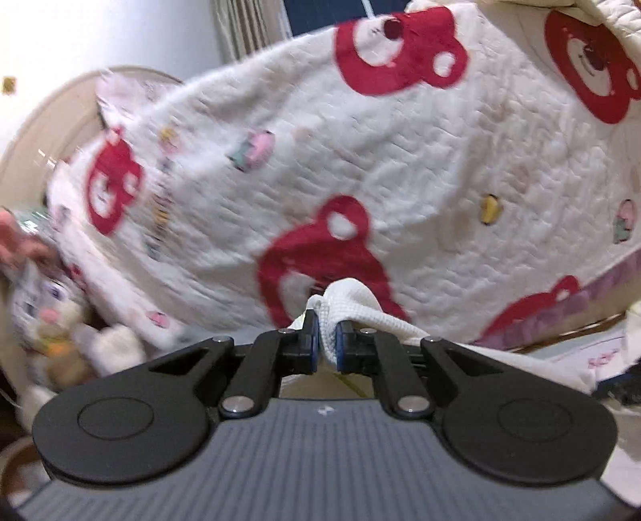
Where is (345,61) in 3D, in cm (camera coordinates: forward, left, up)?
(36.8, -2.8, 27.3)

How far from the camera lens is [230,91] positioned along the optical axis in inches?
16.59

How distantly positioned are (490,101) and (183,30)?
205.6 cm

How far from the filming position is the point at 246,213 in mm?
443

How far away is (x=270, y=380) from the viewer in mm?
74

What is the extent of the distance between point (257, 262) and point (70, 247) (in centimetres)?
51.9

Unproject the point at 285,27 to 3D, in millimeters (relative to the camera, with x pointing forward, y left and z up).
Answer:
(1777, 304, 1699)

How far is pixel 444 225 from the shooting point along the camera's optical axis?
382mm

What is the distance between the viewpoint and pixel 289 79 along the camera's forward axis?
396 mm

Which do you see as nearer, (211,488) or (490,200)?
(211,488)

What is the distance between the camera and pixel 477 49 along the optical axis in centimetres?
30.8

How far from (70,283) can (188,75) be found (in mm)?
1590

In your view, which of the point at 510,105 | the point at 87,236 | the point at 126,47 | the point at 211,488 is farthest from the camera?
the point at 126,47

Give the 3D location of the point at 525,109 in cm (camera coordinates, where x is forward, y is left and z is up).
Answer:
(31.0, -27.8, 19.7)

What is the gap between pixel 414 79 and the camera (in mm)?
343

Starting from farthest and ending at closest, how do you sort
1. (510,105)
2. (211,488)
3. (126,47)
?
(126,47) > (510,105) > (211,488)

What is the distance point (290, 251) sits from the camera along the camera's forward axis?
443mm

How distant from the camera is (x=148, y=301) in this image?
0.548 metres

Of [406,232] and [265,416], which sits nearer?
[265,416]

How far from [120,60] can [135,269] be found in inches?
51.83

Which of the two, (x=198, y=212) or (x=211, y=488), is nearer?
(x=211, y=488)

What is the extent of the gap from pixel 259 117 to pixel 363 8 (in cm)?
199.5

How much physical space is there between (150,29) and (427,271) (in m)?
1.974
